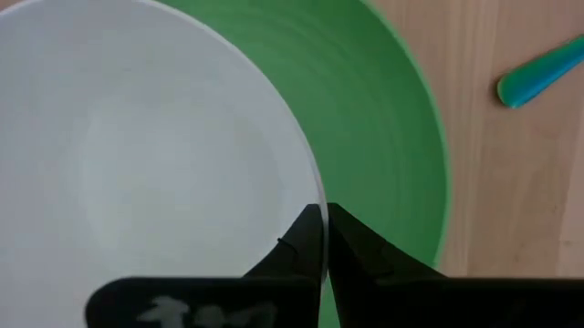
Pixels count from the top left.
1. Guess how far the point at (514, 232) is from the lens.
17.1 centimetres
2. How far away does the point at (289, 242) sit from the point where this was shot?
7.3 centimetres
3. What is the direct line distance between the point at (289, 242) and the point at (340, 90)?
10.8 centimetres
